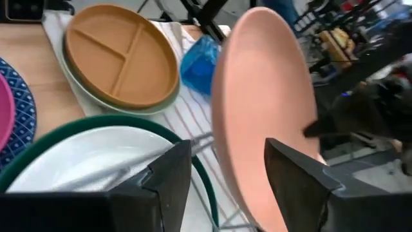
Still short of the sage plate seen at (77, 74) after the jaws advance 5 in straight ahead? yes
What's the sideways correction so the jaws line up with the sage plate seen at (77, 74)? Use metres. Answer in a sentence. Lining my fingers up with the sage plate seen at (77, 74) takes a sideways move of 0.187 m left.
